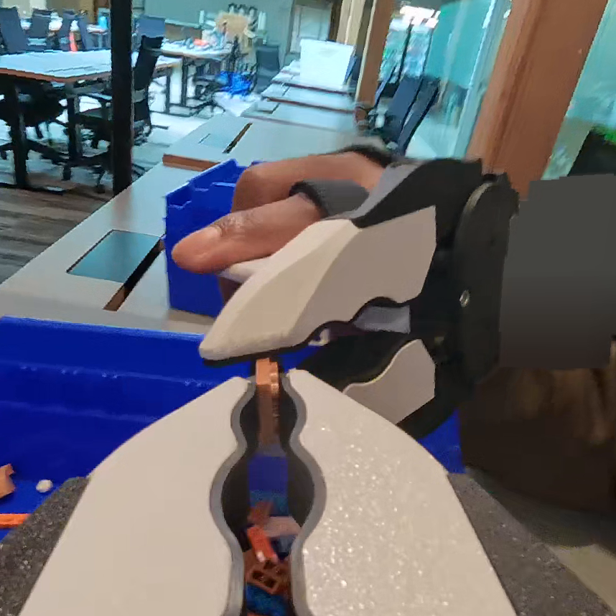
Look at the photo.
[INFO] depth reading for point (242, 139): 228.7 centimetres
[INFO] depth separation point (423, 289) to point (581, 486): 19.2 centimetres
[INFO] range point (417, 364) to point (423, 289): 2.8 centimetres
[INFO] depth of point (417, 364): 20.2 centimetres
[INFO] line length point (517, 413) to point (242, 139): 205.4 centimetres
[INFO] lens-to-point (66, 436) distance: 33.3 centimetres
